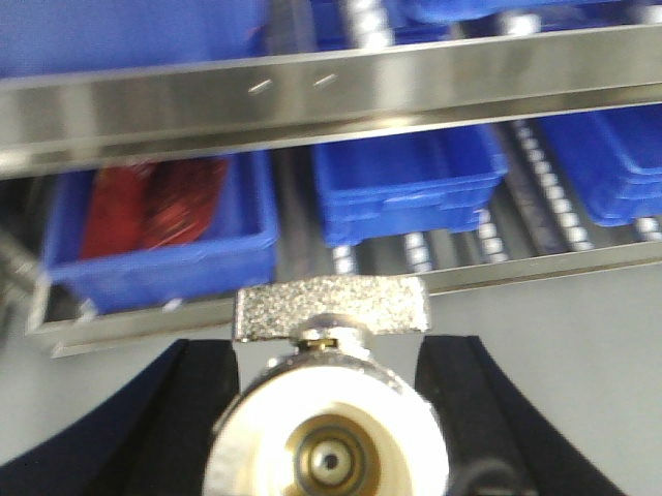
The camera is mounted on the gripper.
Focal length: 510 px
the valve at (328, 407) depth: 10.2 centimetres
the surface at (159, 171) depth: 95.6 centimetres
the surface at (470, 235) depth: 109.7 centimetres
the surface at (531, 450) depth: 8.2 centimetres
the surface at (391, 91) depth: 47.8 centimetres
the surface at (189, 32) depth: 41.3 centimetres
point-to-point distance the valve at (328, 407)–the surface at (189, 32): 38.0 centimetres
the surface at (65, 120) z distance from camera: 45.9 centimetres
